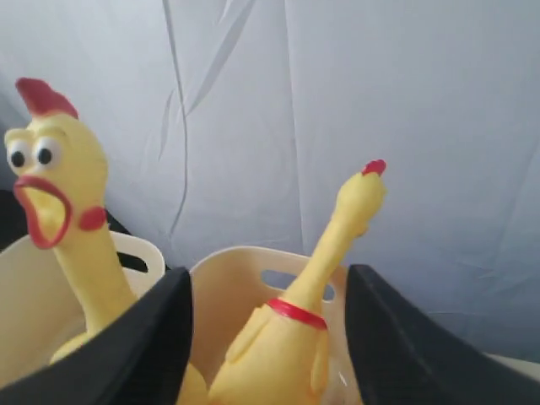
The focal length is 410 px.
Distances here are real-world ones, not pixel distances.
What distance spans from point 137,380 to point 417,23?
1.240 feet

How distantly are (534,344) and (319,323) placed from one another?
1.402 feet

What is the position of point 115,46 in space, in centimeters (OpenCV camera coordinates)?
(-18.4, -16.5, 50.1)

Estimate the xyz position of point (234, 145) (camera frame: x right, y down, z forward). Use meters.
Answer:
(-0.046, -0.052, 0.539)

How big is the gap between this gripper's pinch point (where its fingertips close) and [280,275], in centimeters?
31.2

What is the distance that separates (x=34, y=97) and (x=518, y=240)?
1.638 feet

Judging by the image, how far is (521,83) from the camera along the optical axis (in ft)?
1.223

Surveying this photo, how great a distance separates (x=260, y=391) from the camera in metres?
0.303

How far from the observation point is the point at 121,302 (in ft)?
0.726

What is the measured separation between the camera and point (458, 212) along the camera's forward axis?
0.485 metres

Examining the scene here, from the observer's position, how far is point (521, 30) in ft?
1.136

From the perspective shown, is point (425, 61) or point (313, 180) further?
point (313, 180)

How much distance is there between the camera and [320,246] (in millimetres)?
364

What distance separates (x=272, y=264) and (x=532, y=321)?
0.397 meters

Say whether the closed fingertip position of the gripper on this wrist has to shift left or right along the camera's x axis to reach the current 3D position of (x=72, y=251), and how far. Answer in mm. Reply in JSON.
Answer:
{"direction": "left", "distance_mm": 90}

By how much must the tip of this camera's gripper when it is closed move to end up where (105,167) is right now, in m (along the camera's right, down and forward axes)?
(-0.078, -0.040, 0.080)

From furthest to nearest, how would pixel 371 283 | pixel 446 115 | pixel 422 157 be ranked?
pixel 422 157, pixel 446 115, pixel 371 283

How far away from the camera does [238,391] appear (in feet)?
1.003

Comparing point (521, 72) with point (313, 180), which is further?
point (313, 180)

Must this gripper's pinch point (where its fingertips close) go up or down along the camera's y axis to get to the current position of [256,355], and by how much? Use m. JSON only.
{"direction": "down", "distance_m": 0.098}

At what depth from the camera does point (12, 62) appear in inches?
23.10

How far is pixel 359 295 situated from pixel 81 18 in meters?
0.511

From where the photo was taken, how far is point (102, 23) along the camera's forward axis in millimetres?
485

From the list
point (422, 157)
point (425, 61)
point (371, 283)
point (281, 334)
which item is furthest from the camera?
point (422, 157)

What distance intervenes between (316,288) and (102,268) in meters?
0.189

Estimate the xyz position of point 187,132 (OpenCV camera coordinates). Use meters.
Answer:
(-0.108, -0.069, 0.552)

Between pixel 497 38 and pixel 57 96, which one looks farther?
pixel 497 38
